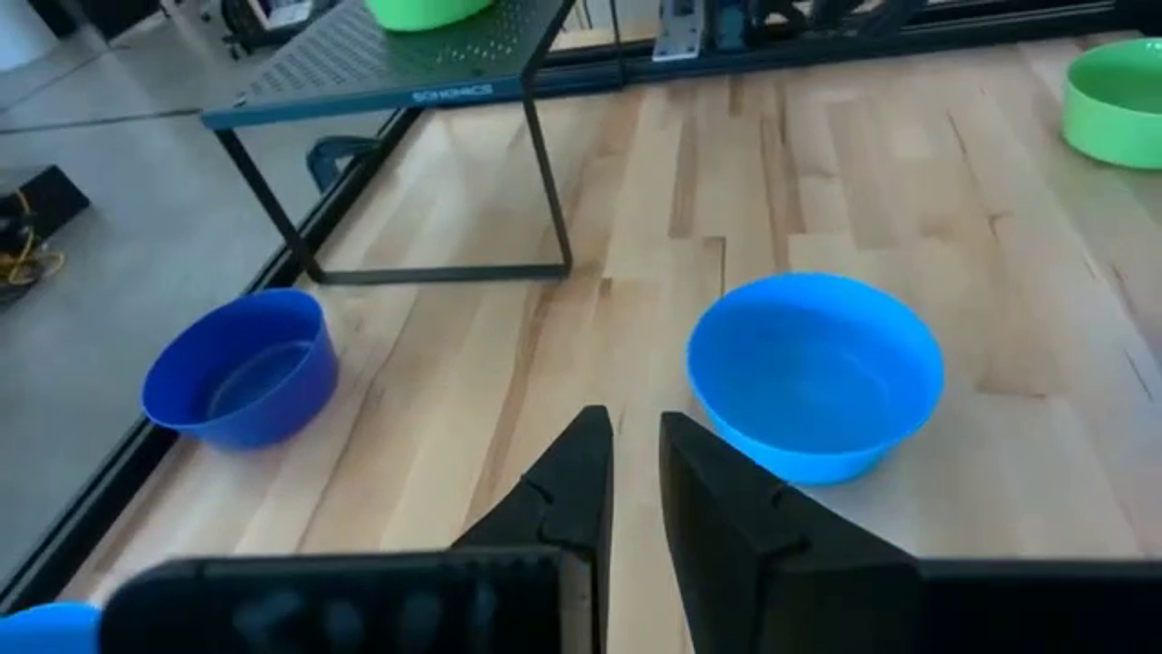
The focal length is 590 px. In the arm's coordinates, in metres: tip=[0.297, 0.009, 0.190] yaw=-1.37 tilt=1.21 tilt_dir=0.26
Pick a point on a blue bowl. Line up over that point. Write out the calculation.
Blue bowl: pixel (240, 382)
Spot straight below the gripper: below the picture
Offset right in the picture: about -0.291 m
Offset up in the picture: about 0.224 m
Picture right, in the arm's axes = (cos(yaw), sin(yaw)) = (cos(-1.37), sin(-1.37)) = (0.199, -0.980)
Picture up, in the arm's axes = (-sin(yaw), cos(yaw)) = (0.980, 0.199)
Move = offset right * picture right + offset up * picture up = -0.291 * (0.199, -0.980) + 0.224 * (0.980, 0.199) = (0.162, 0.330) m
New position = tip + move = (0.297, 0.009) + (0.162, 0.330) = (0.459, 0.339) m
Distance to move = sqrt(0.162^2 + 0.330^2) = 0.368 m
Lined up to begin with (within 0.02 m)? 0.368 >= 0.02, so no
